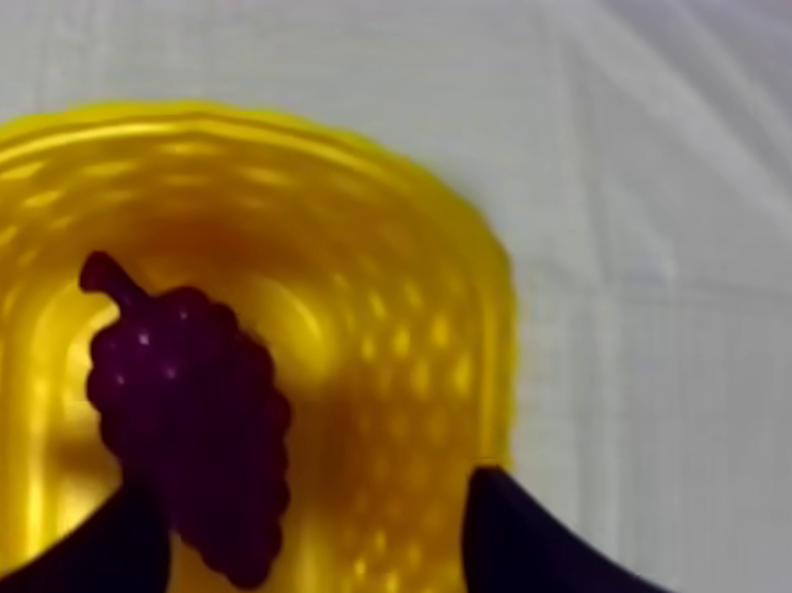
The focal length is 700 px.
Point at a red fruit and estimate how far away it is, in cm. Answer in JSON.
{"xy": [189, 400], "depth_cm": 21.4}
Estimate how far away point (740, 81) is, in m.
0.319
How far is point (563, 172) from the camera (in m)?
0.295
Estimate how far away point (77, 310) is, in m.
0.250
